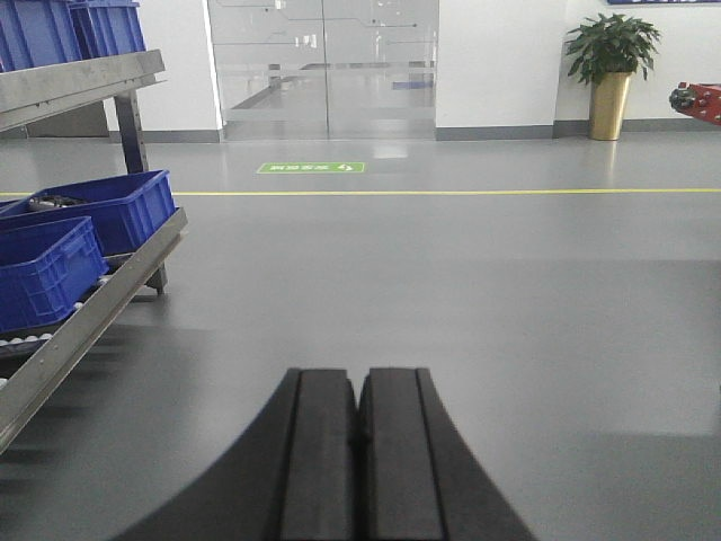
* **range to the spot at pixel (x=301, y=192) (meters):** 3.34
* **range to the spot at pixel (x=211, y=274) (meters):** 2.31
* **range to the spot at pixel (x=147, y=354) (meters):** 1.78
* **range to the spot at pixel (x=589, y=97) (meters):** 4.42
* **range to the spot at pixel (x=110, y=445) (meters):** 1.40
